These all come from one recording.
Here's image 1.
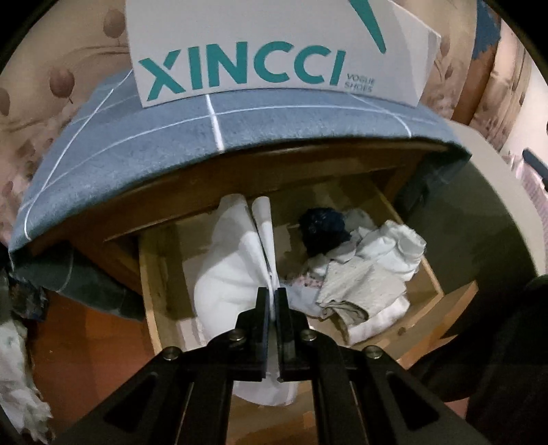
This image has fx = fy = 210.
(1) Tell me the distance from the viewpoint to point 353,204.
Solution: 355 millimeters
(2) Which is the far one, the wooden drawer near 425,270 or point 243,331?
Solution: the wooden drawer near 425,270
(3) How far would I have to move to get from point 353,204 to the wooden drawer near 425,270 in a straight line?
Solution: 174 millimeters
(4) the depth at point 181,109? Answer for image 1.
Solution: 110 millimeters
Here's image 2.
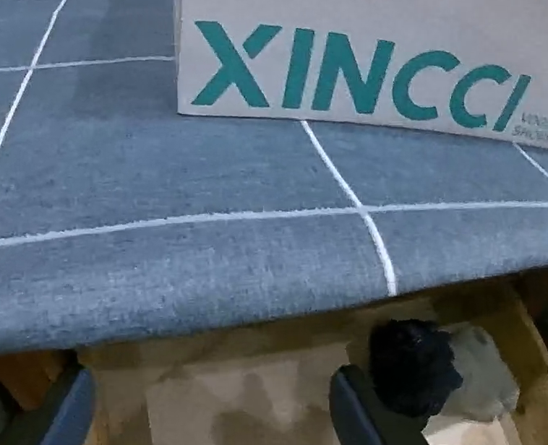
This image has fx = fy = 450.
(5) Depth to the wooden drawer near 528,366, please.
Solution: 348 millimeters
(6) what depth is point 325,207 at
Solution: 151 millimeters
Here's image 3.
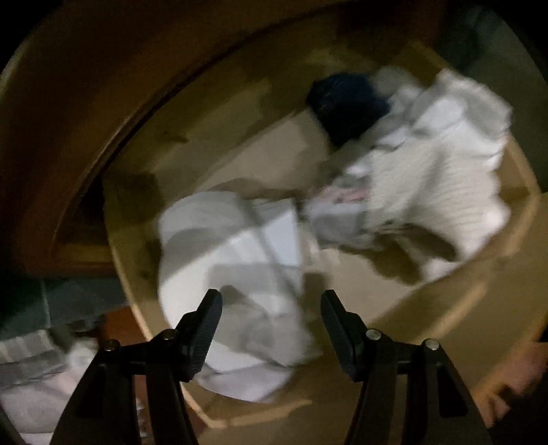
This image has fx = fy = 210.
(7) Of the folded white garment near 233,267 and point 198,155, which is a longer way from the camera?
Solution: point 198,155
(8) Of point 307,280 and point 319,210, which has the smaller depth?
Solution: point 319,210
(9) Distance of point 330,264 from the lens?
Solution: 160 millimeters
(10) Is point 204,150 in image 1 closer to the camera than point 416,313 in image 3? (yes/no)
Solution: yes
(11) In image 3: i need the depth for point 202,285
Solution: 136 millimeters
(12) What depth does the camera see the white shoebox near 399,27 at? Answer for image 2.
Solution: 171 millimeters
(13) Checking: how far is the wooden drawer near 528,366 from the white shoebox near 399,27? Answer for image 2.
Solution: 331 millimeters
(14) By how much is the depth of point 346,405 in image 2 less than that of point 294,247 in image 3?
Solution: 48 millimeters
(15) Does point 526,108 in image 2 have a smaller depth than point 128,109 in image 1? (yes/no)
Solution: no
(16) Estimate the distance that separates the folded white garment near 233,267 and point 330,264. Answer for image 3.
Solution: 75 millimeters
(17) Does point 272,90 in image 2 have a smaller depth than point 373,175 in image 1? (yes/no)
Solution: yes
